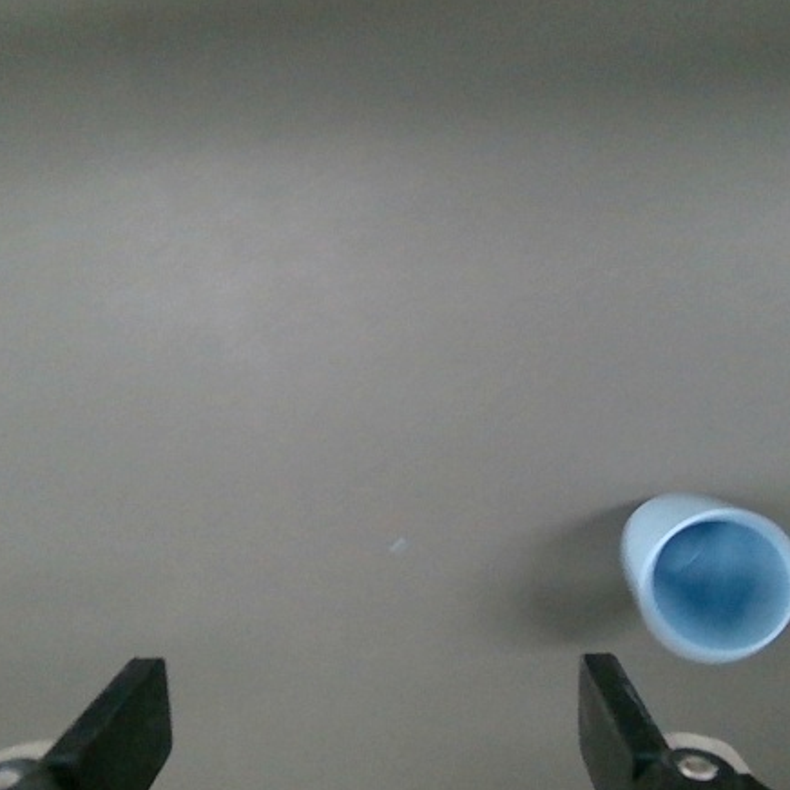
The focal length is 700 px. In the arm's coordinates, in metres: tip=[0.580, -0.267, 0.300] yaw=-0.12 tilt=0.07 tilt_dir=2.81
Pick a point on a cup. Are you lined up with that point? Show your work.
Cup: at (711, 568)
Spot straight below the gripper: (439, 494)
Gap right in the image ≈ 0.175 m
Gap up in the image ≈ -0.049 m
Image right, in the arm's axes = (cos(yaw), sin(yaw)) = (cos(-0.12), sin(-0.12)) = (0.993, -0.120)
Image up, in the arm's axes = (-sin(yaw), cos(yaw)) = (0.120, 0.993)
Move = gap right × image right + gap up × image up = 0.175 × (0.993, -0.120) + (-0.049) × (0.120, 0.993) = (0.168, -0.070) m
New position = tip + move = (0.580, -0.267) + (0.168, -0.070) = (0.748, -0.337) m
Distance to move = √(0.168² + (-0.070)²) = 0.182 m
Lined up (within 0.02 m)? 0.182 ≥ 0.02, so no
